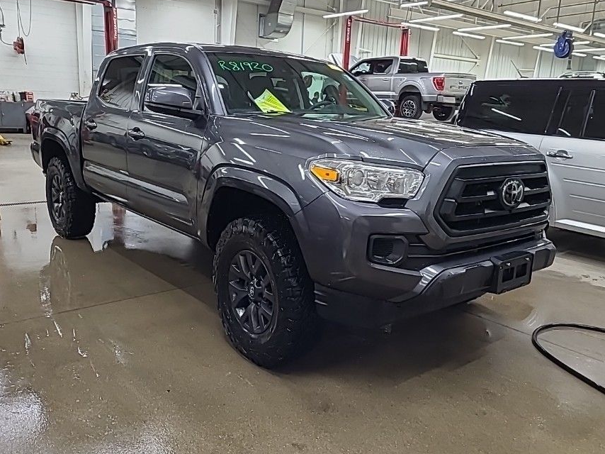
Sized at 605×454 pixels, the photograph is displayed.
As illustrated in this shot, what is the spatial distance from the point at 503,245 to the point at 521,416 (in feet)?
2.67

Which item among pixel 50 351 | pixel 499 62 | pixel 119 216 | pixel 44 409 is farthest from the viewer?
pixel 499 62

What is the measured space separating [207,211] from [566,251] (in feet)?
13.2

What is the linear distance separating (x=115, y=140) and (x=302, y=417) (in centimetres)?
248

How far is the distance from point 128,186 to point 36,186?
4.74 metres

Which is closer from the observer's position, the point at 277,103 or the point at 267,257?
the point at 267,257

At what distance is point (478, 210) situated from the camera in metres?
2.50

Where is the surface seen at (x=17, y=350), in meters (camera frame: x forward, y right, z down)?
(2.87, -1.53, 0.66)

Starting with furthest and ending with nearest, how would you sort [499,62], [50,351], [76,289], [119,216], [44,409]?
[499,62] > [119,216] > [76,289] > [50,351] > [44,409]

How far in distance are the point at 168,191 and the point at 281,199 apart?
3.76 feet

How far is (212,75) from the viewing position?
3.23 m

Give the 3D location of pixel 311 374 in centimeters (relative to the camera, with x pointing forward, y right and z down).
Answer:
(276, 4, 76)

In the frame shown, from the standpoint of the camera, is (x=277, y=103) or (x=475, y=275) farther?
(x=277, y=103)

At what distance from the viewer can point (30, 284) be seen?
3.85 m

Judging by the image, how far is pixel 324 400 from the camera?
99.6 inches

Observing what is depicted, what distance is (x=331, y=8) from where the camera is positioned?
70.2 feet

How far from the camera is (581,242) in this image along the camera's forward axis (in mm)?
5778

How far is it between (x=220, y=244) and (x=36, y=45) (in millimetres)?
15860

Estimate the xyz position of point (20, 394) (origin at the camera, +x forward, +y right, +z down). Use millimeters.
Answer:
(2465, -1299, 773)

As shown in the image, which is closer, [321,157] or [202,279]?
[321,157]

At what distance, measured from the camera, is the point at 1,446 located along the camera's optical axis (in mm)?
2099

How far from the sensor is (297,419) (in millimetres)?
2368

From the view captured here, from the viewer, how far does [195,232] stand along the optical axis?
3.17m
